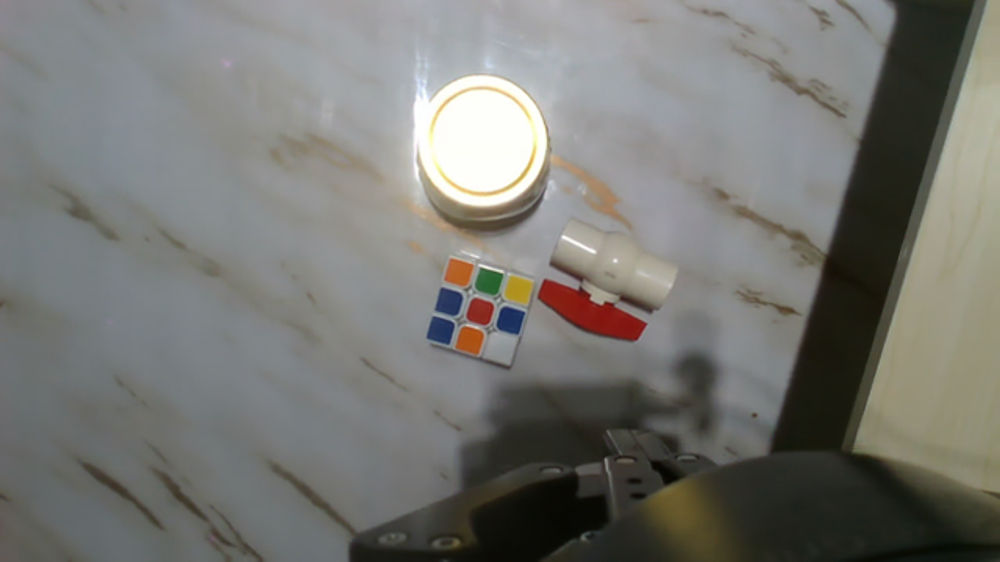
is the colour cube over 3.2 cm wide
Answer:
Yes
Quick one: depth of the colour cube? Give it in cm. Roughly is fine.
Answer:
42 cm
